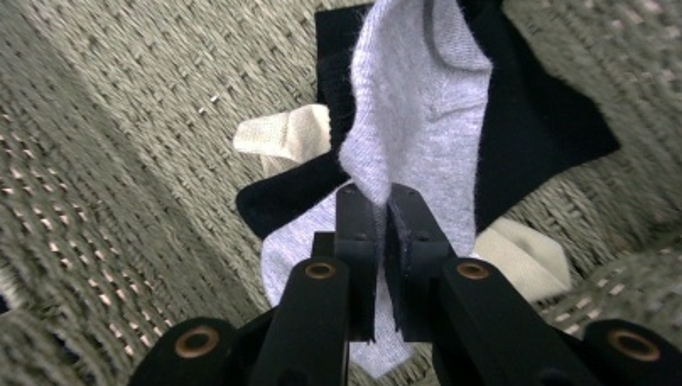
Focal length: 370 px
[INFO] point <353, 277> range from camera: 7.9 cm
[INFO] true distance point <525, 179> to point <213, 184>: 15.6 cm
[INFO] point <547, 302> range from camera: 17.5 cm
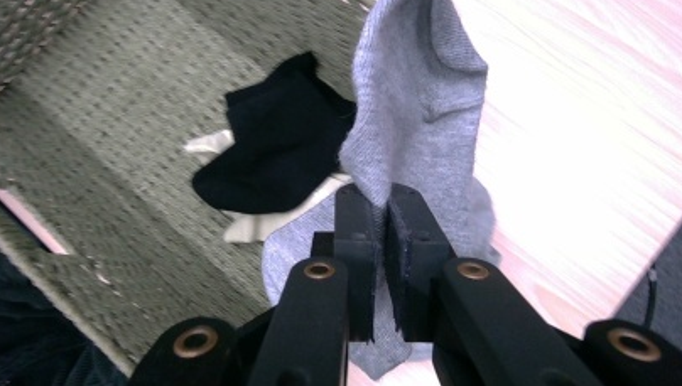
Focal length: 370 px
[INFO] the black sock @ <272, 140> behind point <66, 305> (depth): 8.5 cm
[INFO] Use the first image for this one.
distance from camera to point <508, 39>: 14.4 cm
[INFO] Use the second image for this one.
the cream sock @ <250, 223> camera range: 31.0 cm
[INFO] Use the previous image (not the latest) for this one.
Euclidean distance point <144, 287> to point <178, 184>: 6.0 cm
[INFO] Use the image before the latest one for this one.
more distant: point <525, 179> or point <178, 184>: point <178, 184>
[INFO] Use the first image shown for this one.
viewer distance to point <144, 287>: 20.2 cm
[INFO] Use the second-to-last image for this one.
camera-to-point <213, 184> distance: 19.9 cm
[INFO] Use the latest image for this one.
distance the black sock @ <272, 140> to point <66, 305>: 17.1 cm
